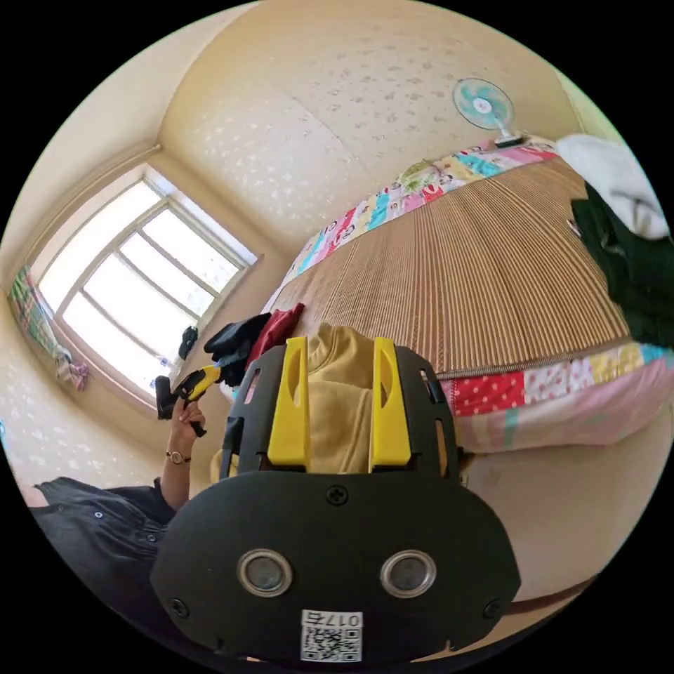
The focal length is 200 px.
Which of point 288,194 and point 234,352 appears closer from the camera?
point 234,352

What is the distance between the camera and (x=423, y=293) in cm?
49.1

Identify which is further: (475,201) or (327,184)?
(327,184)

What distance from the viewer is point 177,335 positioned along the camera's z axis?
5.799ft

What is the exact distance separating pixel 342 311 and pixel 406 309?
0.27 m

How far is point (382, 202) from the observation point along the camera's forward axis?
4.082ft

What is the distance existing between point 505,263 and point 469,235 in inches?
7.70

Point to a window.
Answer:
(141,280)

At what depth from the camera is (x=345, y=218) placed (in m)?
1.64

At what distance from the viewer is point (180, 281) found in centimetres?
182.9

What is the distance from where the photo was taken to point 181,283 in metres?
1.83

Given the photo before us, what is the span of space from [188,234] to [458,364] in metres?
3.01

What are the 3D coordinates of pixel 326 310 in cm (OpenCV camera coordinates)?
(-4.6, -14.7, 82.2)

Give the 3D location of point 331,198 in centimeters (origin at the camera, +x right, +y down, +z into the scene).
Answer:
(-5.3, -148.9, 168.1)

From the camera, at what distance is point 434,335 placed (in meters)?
0.40

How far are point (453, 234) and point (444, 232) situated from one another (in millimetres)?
43

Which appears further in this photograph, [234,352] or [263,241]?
[263,241]

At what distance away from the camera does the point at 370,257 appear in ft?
2.77
